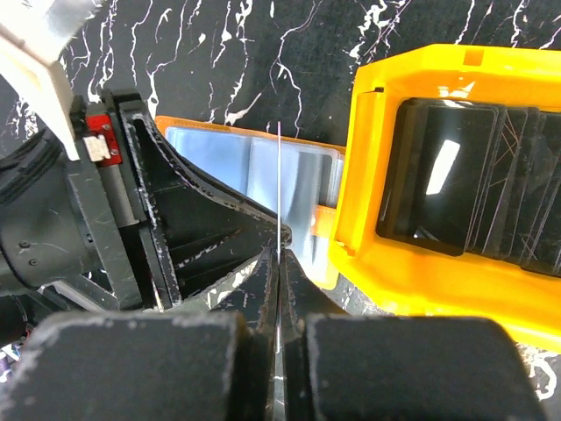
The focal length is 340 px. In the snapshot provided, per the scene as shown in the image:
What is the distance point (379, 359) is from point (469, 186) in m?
0.201

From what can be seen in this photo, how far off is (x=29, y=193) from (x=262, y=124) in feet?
0.518

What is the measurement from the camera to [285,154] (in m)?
0.235

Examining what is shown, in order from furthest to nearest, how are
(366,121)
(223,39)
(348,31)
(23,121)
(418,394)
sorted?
(23,121) > (223,39) > (348,31) > (366,121) > (418,394)

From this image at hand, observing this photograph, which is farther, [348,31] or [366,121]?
[348,31]

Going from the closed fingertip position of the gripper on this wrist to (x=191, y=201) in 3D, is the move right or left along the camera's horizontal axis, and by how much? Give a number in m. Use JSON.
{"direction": "left", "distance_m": 0.043}

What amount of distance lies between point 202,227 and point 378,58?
0.154 m

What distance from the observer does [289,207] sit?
242 mm

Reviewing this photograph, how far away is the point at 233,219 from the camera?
0.187m

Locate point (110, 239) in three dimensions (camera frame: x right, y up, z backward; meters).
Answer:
(-0.071, -0.010, -0.140)

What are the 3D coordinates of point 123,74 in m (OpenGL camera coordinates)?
(-0.138, 0.120, -0.291)

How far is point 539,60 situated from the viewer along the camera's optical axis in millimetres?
127

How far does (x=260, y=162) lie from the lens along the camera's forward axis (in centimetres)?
24.5

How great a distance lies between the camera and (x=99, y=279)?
0.350 meters

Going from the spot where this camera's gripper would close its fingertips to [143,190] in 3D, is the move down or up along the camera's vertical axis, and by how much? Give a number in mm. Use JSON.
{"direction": "up", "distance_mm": 29}

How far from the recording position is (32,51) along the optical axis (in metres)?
0.112

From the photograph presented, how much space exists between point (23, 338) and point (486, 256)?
47.4cm

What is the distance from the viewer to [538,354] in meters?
0.218

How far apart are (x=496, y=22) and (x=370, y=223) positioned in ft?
0.443

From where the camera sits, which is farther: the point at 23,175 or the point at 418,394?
the point at 23,175

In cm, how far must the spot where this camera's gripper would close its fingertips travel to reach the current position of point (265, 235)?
5.6

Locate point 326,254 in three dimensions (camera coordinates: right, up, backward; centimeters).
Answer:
(3.0, -2.8, -23.9)

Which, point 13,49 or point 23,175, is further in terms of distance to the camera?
point 23,175

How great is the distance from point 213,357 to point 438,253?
0.210 meters

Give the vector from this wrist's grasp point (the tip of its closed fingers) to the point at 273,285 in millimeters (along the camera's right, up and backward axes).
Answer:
(-1, -2, 48)

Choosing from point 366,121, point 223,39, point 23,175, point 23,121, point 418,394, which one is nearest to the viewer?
point 418,394

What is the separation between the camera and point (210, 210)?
6.92 inches
